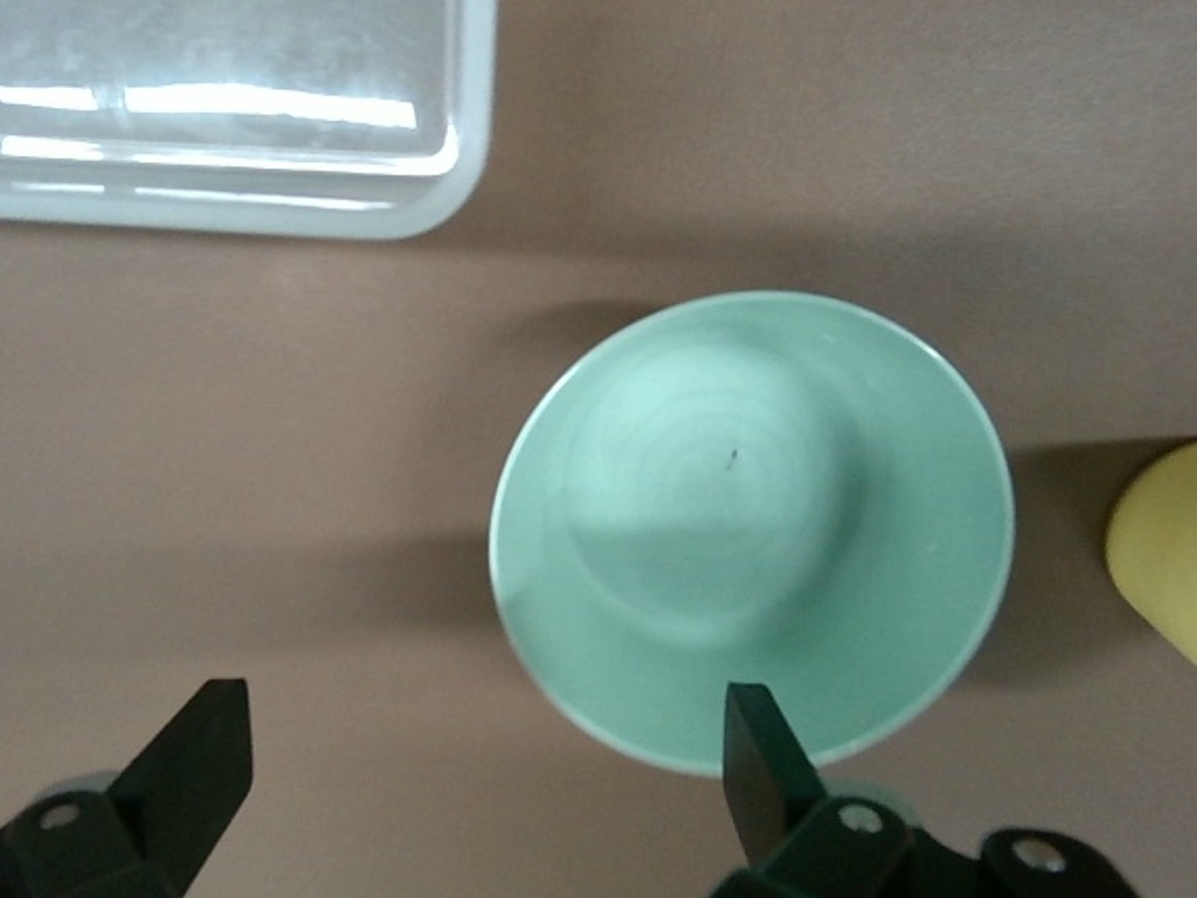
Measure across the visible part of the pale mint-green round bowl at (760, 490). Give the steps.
True span ≈ 12.1 cm
Edges: (489, 557), (1013, 504)
Span in the image = √((1013 − 489)² + (557 − 504)²) = 527 px
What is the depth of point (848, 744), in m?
0.198
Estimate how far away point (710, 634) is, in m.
0.239
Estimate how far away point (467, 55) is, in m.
0.200
